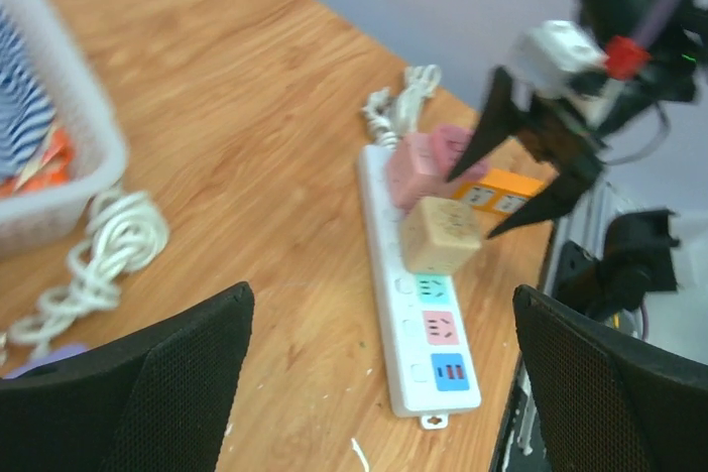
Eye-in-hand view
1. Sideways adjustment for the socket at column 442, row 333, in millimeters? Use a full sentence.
To line the gripper up with the socket at column 442, row 333, it needs to move 54 millimeters to the right.
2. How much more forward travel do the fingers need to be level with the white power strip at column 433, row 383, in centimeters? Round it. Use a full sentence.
The forward distance from the fingertips along the tool axis to the white power strip at column 433, row 383 is 6 centimeters.
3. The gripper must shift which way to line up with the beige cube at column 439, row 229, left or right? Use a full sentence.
To center on the beige cube at column 439, row 229, the arm must translate right.
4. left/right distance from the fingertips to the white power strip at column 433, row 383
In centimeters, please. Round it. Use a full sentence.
The lateral move that lines the hand up with the white power strip at column 433, row 383 is 4 centimeters to the right.
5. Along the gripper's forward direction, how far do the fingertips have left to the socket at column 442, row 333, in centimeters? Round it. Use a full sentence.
Only counting the approach direction, the socket at column 442, row 333 is forward of the fingertip plane by 11 centimeters.
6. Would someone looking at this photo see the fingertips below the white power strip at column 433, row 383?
No.
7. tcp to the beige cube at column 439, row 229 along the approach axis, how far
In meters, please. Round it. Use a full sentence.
Along the gripper's pointing direction, the beige cube at column 439, row 229 lies ahead of the fingertips by 0.18 meters.
